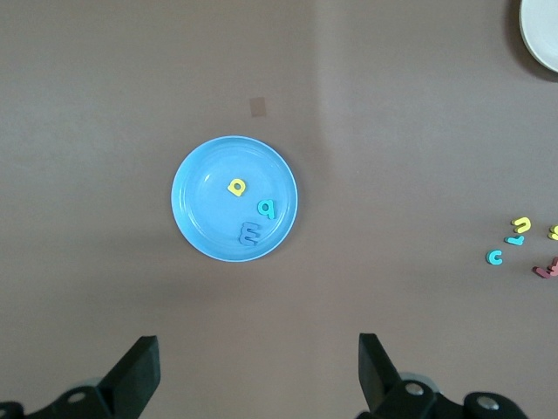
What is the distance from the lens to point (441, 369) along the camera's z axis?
1.933 ft

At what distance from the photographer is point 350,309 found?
576 millimetres

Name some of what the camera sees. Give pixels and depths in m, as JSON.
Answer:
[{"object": "blue plate", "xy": [201, 218], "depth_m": 0.550}]

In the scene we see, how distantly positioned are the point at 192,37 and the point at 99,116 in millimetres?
193

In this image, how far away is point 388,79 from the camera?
1.738 feet

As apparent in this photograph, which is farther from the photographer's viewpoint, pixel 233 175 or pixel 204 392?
pixel 204 392

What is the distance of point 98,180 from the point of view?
55.0cm

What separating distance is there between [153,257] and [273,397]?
12.73 inches

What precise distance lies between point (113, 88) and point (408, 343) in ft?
2.124

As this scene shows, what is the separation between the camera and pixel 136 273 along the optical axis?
0.569 meters

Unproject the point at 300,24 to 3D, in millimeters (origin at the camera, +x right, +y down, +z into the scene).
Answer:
(29, -293, 520)

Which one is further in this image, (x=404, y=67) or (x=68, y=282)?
(x=68, y=282)

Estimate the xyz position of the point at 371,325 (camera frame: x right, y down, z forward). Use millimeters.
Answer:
(155, 192, 580)

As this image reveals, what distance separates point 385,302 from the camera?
57.5 centimetres

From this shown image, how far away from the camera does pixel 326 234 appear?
56.1 centimetres

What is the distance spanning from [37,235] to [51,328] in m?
0.165

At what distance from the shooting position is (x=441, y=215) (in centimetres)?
55.6

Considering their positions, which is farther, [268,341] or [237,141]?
[268,341]
